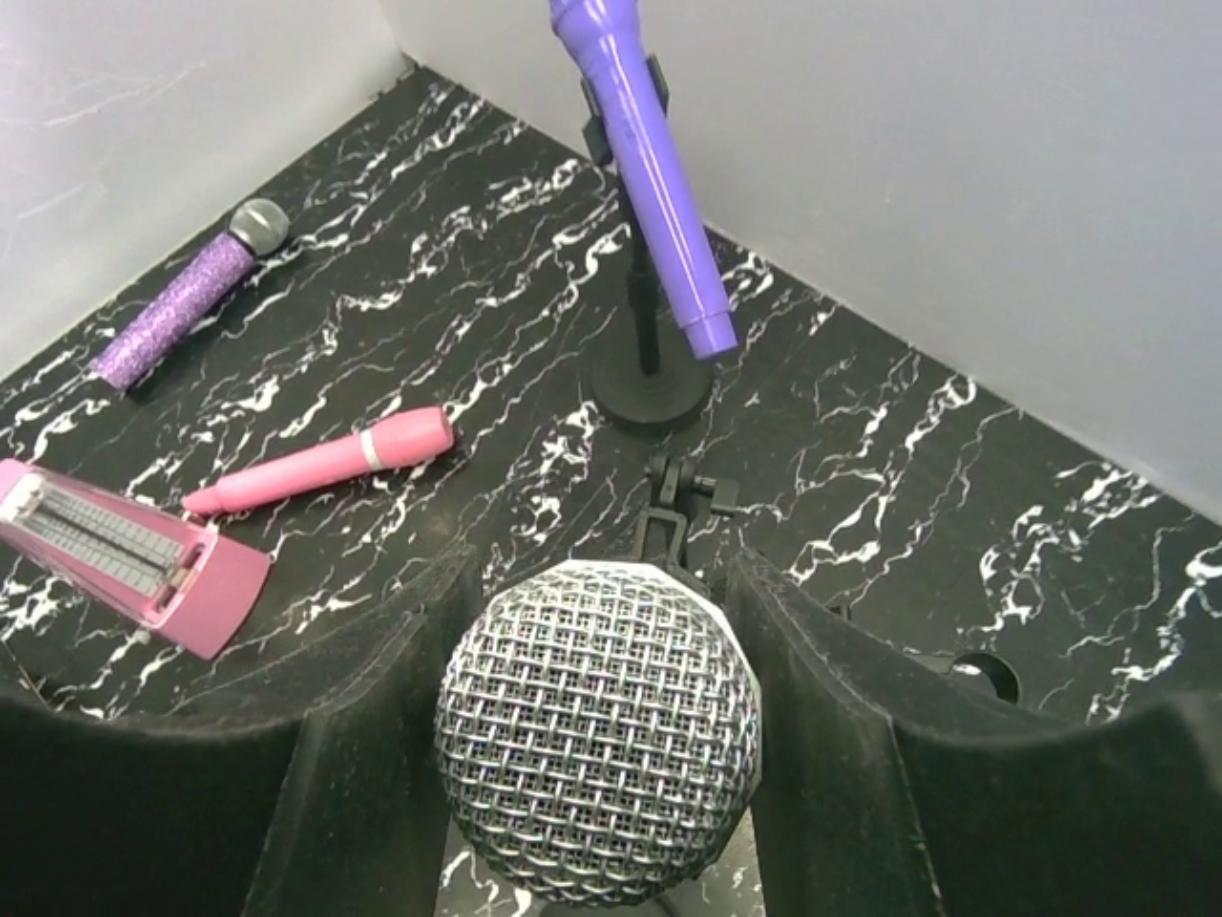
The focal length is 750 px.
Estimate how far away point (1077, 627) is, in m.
0.537
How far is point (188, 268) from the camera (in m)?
0.735
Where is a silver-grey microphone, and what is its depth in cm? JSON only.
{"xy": [600, 721], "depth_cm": 10.0}
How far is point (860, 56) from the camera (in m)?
0.503
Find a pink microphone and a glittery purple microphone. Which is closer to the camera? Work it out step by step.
Pink microphone: at (409, 438), depth ≈ 62.1 cm
Glittery purple microphone: at (256, 230), depth ≈ 75.1 cm
Comparison: 62.1 < 75.1
Answer: pink microphone
